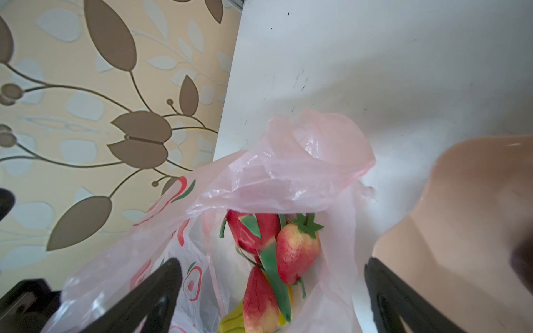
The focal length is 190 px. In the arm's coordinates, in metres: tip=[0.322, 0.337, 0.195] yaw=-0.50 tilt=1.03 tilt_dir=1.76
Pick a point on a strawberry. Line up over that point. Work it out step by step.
Strawberry: at (298, 241)
Going straight down, the gripper lands at: (382, 237)
Offset right in the picture: about -0.080 m
Offset up in the picture: about -0.005 m
Picture right, in the arm's axes = (cos(yaw), sin(yaw)) = (cos(-0.50), sin(-0.50)) = (0.878, -0.479)
Picture up, in the arm's axes = (-sin(yaw), cos(yaw)) = (0.479, 0.878)
Move = offset right * picture right + offset up * picture up = -0.080 * (0.878, -0.479) + (-0.005) * (0.479, 0.878) = (-0.073, 0.034) m
Goal = tip + move = (0.322, 0.337) + (-0.073, 0.034) = (0.249, 0.371) m
Distance to move = sqrt((-0.073)^2 + 0.034^2) = 0.081 m
Already lined up (within 0.02 m)? 0.081 >= 0.02, so no
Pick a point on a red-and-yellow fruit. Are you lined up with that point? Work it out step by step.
Red-and-yellow fruit: at (259, 303)
Going straight down, the gripper lands at: (382, 237)
Offset right in the picture: about -0.125 m
Offset up in the picture: about -0.075 m
Picture right, in the arm's axes = (cos(yaw), sin(yaw)) = (cos(-0.50), sin(-0.50)) = (0.878, -0.479)
Picture up, in the arm's axes = (-sin(yaw), cos(yaw)) = (0.479, 0.878)
Move = offset right * picture right + offset up * picture up = -0.125 * (0.878, -0.479) + (-0.075) * (0.479, 0.878) = (-0.146, -0.006) m
Goal = tip + move = (0.322, 0.337) + (-0.146, -0.006) = (0.176, 0.331) m
Distance to move = sqrt((-0.146)^2 + (-0.006)^2) = 0.146 m
Lined up (within 0.02 m)? 0.146 >= 0.02, so no
